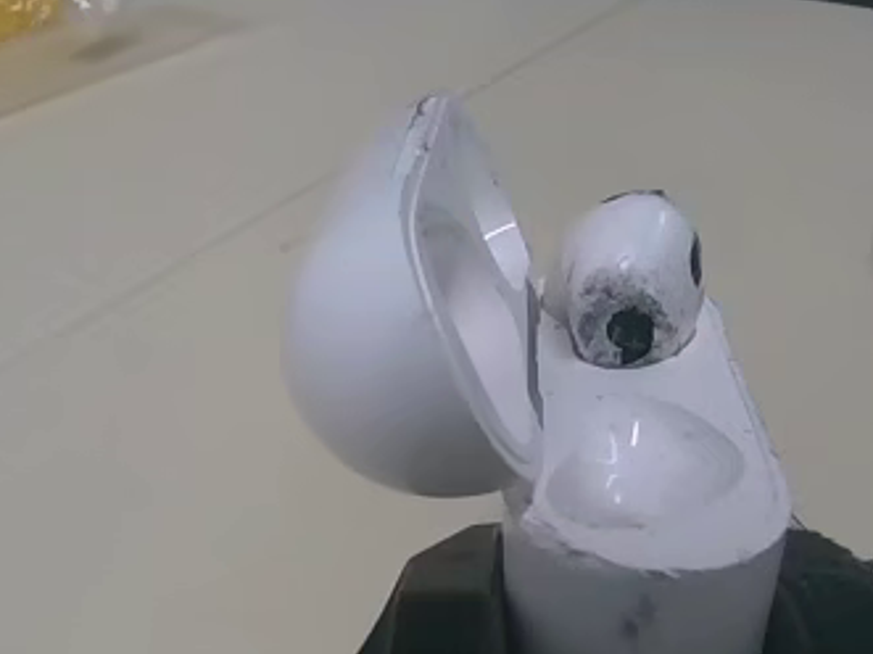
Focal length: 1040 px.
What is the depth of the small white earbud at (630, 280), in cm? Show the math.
Real size ≈ 1.1 cm
Edges: (563, 280), (700, 280)
Apparent size = 700 - 563 = 137 px
Distance from the camera = focal length · real size / apparent size = 1040 · 1.1 / 137 = 8.4 cm
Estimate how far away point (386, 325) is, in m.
0.069
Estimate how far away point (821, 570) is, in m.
0.076
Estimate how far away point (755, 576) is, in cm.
7.0
